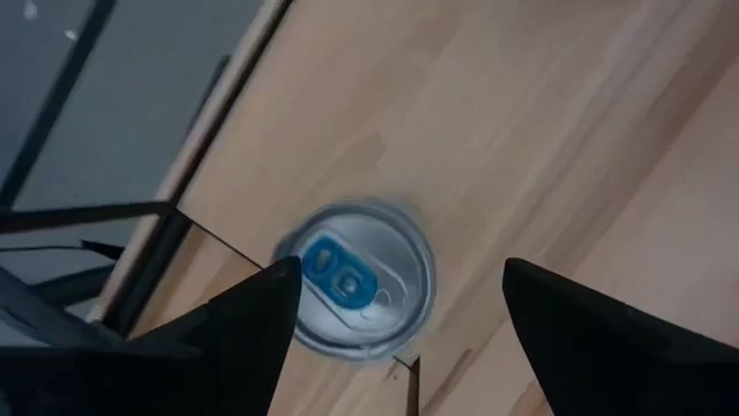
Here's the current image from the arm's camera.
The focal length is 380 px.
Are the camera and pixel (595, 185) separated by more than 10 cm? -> Yes
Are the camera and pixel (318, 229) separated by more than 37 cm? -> No
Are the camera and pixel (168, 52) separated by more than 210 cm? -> No
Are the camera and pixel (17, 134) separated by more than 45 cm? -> Yes
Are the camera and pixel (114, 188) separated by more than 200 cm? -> No
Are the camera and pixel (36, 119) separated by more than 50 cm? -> Yes
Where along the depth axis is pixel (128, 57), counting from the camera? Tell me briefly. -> 105.9 cm.
